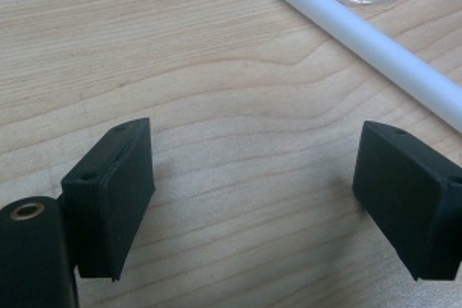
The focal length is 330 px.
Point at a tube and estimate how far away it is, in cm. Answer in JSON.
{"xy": [403, 68], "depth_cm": 11.9}
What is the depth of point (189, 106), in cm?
11.8
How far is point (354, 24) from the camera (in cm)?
12.7
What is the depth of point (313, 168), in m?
0.11
